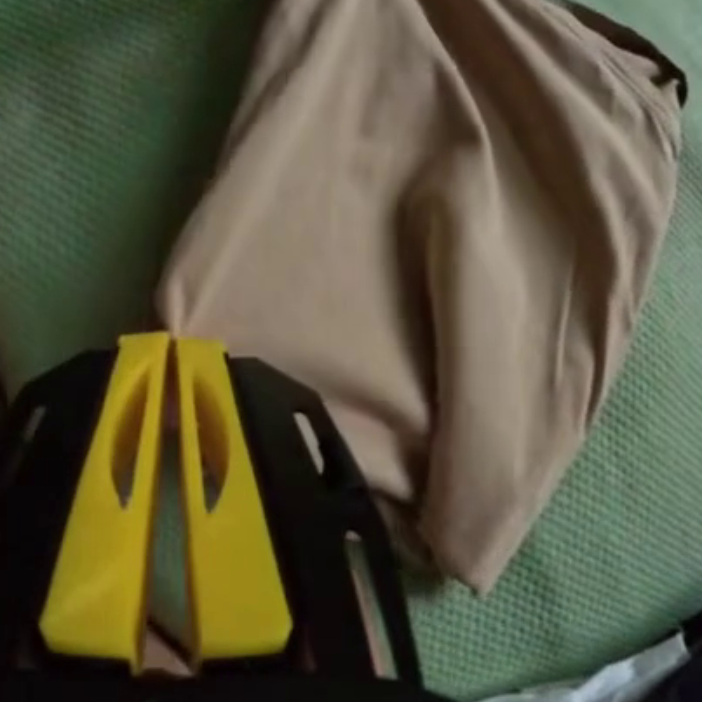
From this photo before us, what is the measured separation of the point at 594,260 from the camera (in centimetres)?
26.2

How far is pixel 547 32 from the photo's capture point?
0.258 metres

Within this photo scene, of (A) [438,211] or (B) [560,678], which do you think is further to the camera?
(B) [560,678]

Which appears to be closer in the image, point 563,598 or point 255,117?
point 255,117

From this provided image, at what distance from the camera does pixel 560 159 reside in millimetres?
258

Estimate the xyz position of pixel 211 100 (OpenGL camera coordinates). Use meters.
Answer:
(-0.070, 0.143, -0.248)

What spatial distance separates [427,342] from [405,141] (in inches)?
4.24

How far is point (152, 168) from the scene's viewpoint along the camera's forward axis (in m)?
0.242

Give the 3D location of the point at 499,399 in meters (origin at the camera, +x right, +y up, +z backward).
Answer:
(0.077, -0.024, -0.252)

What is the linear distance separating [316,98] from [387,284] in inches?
4.14

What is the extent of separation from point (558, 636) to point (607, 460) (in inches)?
4.71

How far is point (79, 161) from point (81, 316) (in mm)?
92

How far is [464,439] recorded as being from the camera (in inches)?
9.65

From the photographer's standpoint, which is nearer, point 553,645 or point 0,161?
point 0,161

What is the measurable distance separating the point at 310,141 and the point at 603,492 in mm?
279

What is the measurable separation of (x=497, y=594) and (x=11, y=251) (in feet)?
1.198

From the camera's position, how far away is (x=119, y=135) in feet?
0.782

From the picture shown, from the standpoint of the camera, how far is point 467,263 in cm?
25.1

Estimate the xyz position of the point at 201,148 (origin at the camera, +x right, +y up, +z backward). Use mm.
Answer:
(-77, 112, -247)

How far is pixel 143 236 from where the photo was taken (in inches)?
9.50

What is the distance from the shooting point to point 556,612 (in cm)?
29.7
